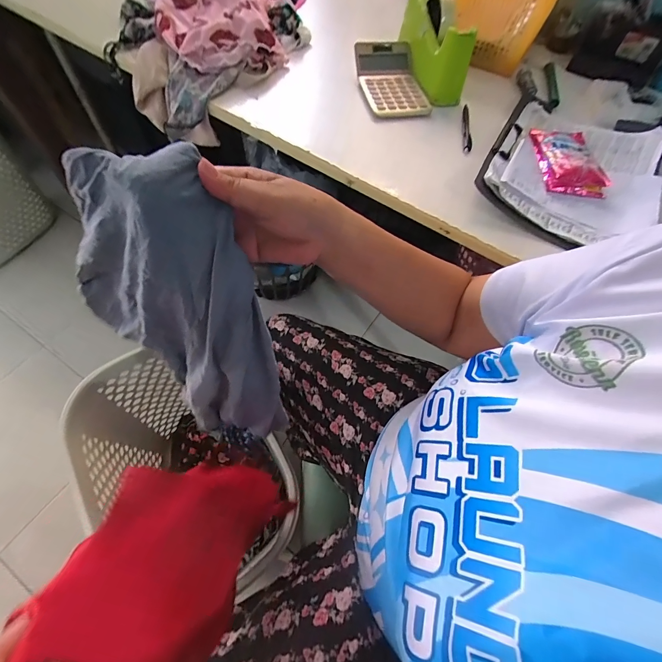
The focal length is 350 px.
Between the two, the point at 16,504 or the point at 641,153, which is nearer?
the point at 641,153

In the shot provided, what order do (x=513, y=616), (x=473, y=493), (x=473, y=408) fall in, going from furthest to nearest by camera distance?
(x=473, y=408), (x=473, y=493), (x=513, y=616)

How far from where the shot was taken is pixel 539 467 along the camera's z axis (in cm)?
21.4

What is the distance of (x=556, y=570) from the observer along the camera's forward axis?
185 millimetres

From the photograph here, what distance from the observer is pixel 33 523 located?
0.878 m

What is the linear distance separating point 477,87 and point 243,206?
69.5 centimetres

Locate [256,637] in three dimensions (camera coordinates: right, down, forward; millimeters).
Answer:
(-87, 358, 403)

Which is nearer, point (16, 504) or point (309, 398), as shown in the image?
point (309, 398)

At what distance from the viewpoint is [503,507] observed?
0.220m

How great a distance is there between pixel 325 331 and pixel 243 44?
518 millimetres

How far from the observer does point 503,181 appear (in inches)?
19.58

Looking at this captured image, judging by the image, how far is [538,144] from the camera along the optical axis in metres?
0.581

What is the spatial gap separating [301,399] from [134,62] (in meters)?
0.676

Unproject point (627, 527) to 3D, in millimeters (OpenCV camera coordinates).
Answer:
(146, 96, 170)

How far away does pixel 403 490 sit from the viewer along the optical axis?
31.8cm

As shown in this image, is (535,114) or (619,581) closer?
(619,581)

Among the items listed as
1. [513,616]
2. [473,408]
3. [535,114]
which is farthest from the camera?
[535,114]

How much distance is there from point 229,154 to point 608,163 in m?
0.907

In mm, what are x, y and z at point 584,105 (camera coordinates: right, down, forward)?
(518, -462, 706)

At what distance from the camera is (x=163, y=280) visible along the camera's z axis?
274 millimetres

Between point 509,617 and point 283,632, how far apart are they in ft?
1.035

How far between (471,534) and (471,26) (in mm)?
1054

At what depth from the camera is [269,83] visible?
2.104 feet
